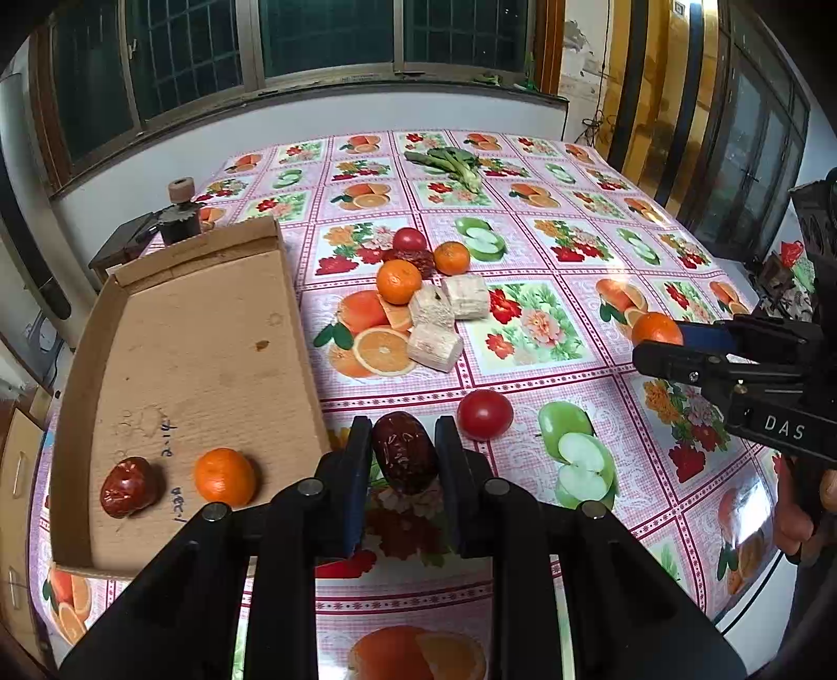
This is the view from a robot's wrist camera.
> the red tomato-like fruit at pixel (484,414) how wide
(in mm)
33 mm
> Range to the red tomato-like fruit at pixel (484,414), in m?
0.171 m
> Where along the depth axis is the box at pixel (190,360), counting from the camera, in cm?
21.3 cm
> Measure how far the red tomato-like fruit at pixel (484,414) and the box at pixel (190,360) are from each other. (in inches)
8.5 in
